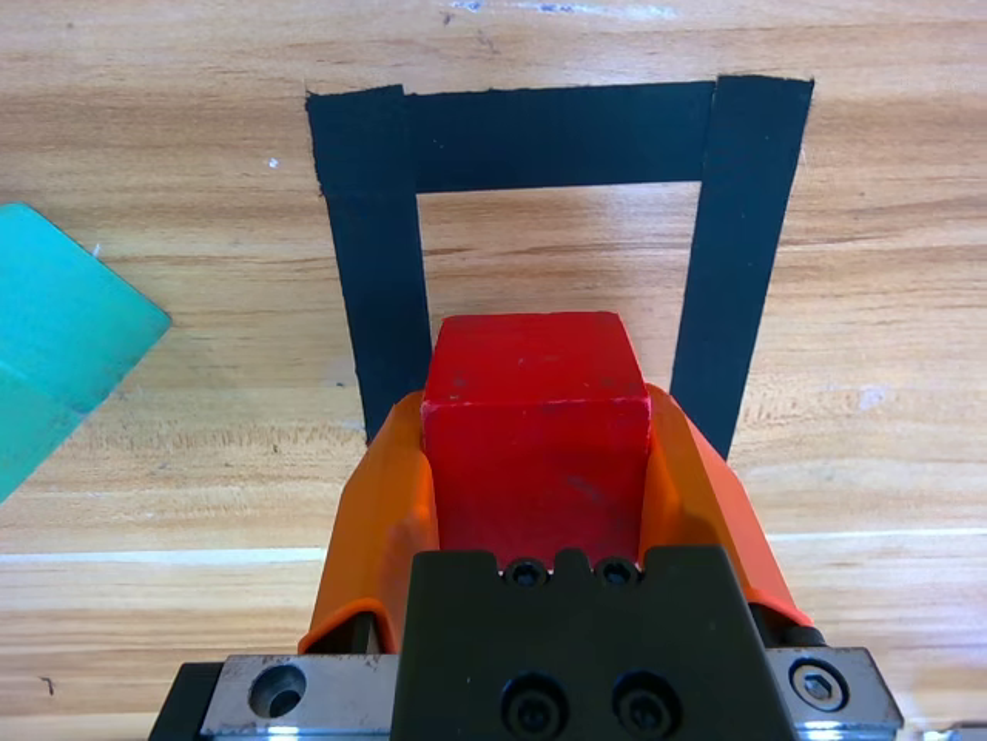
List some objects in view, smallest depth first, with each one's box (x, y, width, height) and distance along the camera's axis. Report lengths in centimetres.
- teal block: [0, 204, 170, 298], 12.3 cm
- black tape: [307, 77, 506, 378], 12.8 cm

